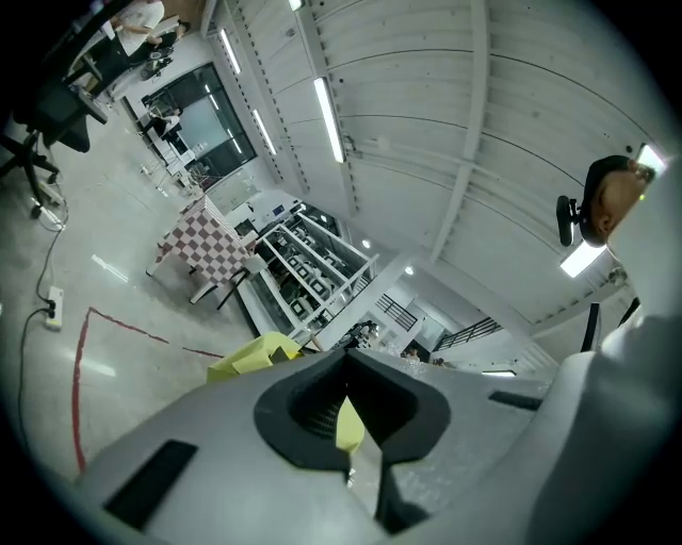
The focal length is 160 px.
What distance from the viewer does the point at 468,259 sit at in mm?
2169

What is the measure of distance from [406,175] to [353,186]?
4.324ft

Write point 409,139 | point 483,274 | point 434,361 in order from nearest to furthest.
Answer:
point 409,139 < point 483,274 < point 434,361

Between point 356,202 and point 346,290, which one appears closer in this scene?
point 346,290

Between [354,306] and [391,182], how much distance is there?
2072 mm

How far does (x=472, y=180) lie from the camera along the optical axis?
139.0 cm

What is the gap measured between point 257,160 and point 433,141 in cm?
521.0

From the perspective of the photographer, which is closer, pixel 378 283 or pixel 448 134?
pixel 448 134

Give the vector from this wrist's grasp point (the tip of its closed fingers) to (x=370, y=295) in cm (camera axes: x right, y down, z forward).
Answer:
(45.4, 35.5, 244.9)

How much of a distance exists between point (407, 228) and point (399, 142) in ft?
4.885

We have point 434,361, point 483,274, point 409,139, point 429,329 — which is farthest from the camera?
point 429,329

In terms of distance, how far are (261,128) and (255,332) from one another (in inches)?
186.81

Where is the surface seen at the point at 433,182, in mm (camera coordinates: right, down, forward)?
(1212, -1166, 1812)

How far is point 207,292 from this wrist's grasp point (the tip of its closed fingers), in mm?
1996

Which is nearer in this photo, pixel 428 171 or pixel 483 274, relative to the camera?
pixel 428 171

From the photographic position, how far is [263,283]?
3310 millimetres

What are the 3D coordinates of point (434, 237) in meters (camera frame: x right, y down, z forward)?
(1.562, -0.548, 2.476)

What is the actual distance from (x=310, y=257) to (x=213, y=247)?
1.759m

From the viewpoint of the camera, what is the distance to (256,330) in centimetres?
229.7

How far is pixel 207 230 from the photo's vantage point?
44.75 inches

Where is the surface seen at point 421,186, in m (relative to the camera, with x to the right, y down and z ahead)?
(1.132, -1.189, 2.003)

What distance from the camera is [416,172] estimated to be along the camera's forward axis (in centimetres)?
190.1

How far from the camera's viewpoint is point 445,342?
20.171 ft

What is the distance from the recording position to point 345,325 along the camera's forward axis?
2.384 metres

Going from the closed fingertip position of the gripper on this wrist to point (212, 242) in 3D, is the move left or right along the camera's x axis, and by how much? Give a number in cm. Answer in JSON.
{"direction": "left", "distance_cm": 117.0}

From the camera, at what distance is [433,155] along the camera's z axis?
61.02 inches

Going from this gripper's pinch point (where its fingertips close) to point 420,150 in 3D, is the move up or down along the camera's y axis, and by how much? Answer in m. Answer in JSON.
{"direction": "up", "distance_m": 1.419}
